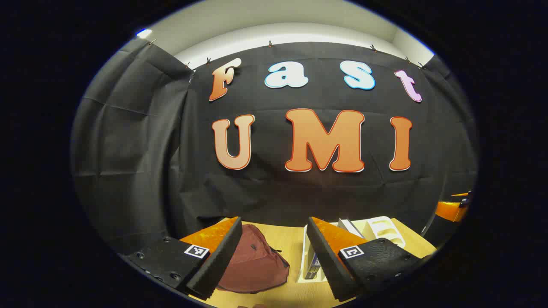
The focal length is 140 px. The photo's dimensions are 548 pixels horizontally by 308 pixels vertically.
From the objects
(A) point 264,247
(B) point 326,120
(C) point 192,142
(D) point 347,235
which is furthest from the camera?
(C) point 192,142

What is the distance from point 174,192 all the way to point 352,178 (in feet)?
3.265

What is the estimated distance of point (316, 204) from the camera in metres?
0.644

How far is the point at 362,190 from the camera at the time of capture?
562mm

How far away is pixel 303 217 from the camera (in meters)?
0.677

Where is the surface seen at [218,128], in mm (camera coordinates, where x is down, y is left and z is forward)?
(-189, 318, 746)

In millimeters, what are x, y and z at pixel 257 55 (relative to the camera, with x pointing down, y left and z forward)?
(-707, 88, 620)

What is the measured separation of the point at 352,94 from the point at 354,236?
66.2 cm

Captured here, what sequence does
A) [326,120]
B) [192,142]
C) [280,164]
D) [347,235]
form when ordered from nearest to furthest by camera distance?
[347,235], [326,120], [280,164], [192,142]

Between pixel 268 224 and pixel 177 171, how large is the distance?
67.5 cm

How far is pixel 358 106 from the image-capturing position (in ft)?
1.633

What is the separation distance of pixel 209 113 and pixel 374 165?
98.1 cm

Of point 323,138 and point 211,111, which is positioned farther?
point 211,111

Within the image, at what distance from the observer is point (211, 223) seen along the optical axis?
2.400 feet

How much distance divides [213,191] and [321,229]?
82.5 cm

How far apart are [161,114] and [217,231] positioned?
93.1cm

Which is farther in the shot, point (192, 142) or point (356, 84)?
point (192, 142)

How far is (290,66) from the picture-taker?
1.900 ft

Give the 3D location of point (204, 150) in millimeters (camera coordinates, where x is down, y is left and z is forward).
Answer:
(-43, 428, 790)

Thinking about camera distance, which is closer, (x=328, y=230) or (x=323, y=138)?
(x=328, y=230)

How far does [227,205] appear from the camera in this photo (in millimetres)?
784

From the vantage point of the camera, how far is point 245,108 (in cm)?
68.1

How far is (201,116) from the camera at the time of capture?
2.562ft
